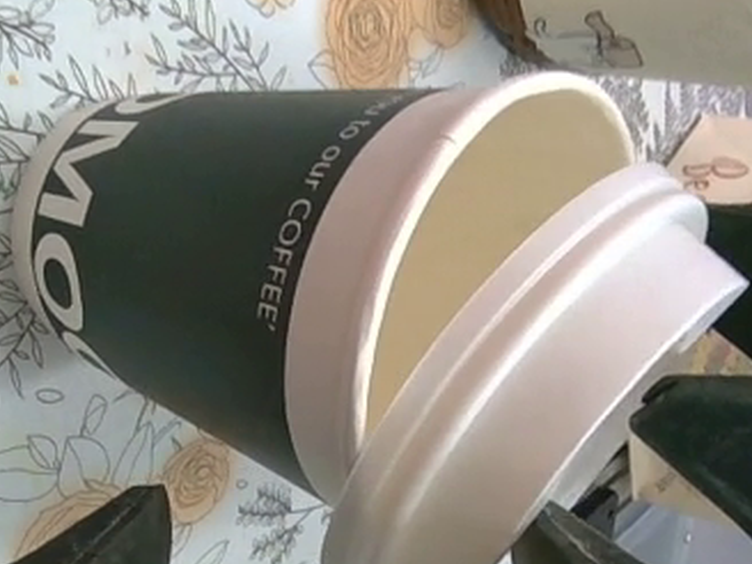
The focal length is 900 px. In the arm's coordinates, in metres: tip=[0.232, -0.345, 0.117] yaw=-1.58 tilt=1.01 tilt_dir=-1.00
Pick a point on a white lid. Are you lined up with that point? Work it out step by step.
White lid: at (507, 420)
Going straight down, the gripper lands at: (4, 385)
Offset right in the image ≈ -0.005 m (measured in the arm's xy plane; from this camera angle, the point appears right of the landing spot)
Offset up in the image ≈ 0.027 m (measured in the arm's xy plane; from this camera angle, the point appears below the landing spot)
Image right, in the arm's axes = (cos(yaw), sin(yaw)) = (cos(-1.58), sin(-1.58)) = (-0.009, -1.000)
Image up, in the arm's axes = (-sin(yaw), cos(yaw)) = (1.000, -0.009)
Move = offset right * image right + offset up * image up = -0.005 * (-0.009, -1.000) + 0.027 * (1.000, -0.009) = (0.027, 0.005) m
Target = tip + move = (0.232, -0.345) + (0.027, 0.005) = (0.259, -0.340) m
Distance to move = sqrt(0.027^2 + 0.005^2) = 0.027 m
Lined up (within 0.02 m)? 0.027 >= 0.02, so no
